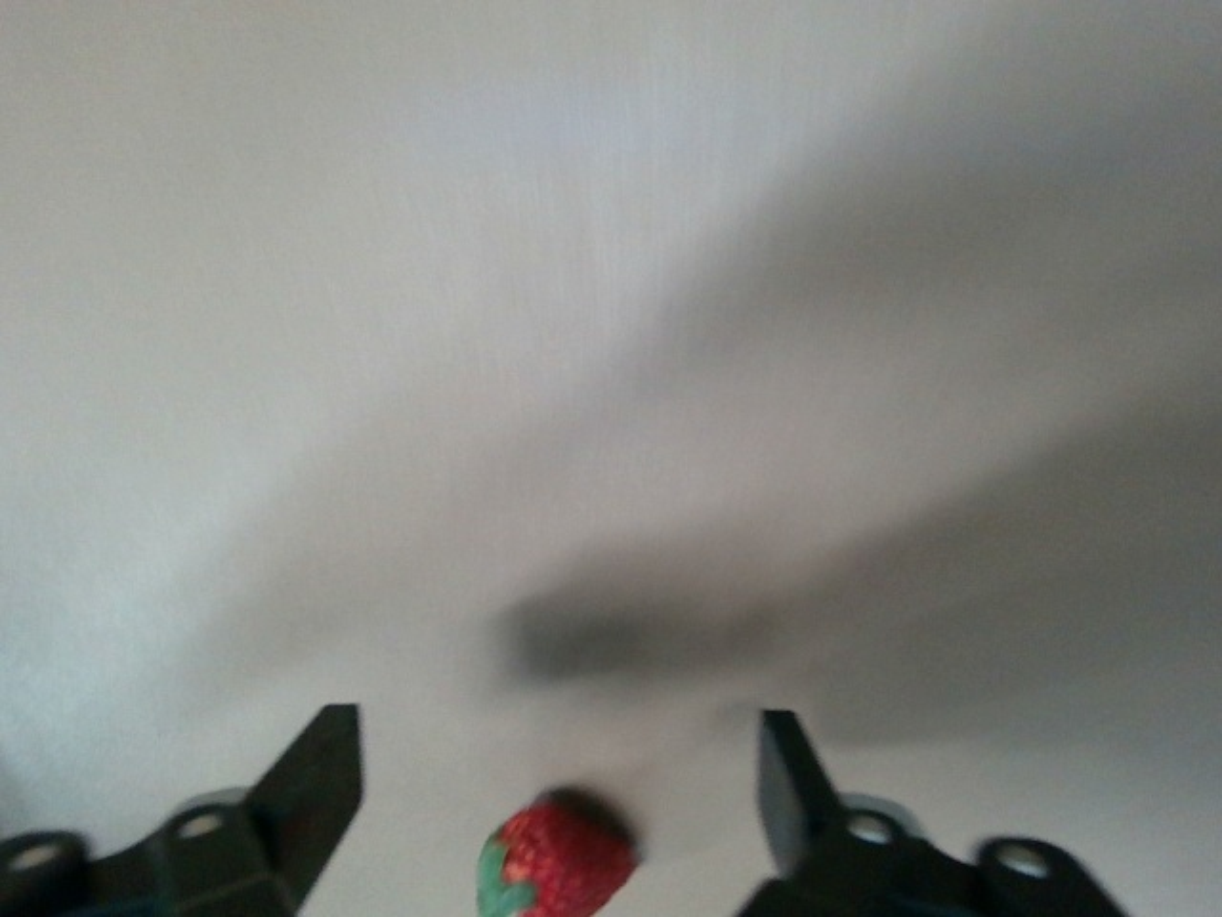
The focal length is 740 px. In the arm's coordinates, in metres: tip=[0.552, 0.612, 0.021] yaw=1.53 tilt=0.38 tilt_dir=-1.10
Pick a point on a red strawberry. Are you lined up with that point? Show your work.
Red strawberry: at (558, 860)
Going straight down, the gripper lands at: (600, 676)
Gap right in the image ≈ -0.006 m
Gap up in the image ≈ -0.043 m
Image right, in the arm's axes = (cos(yaw), sin(yaw)) = (cos(1.53), sin(1.53)) = (0.041, 0.999)
Image up, in the arm's axes = (-sin(yaw), cos(yaw)) = (-0.999, 0.041)
Move = gap right × image right + gap up × image up = -0.006 × (0.041, 0.999) + (-0.043) × (-0.999, 0.041) = (0.043, -0.008) m
Goal = tip + move = (0.552, 0.612) + (0.043, -0.008) = (0.595, 0.604) m
Distance to move = √(0.043² + (-0.008)²) = 0.044 m
Lined up (within 0.02 m)? 0.044 ≥ 0.02, so no
